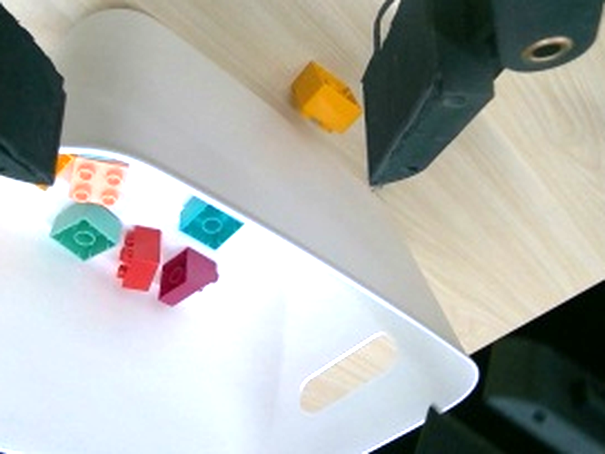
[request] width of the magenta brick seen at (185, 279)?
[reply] I'd put it at 0.042 meters.
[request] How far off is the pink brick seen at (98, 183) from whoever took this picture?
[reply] Its depth is about 0.292 meters.
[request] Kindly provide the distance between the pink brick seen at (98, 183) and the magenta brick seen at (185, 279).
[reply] Best guess: 0.092 meters.
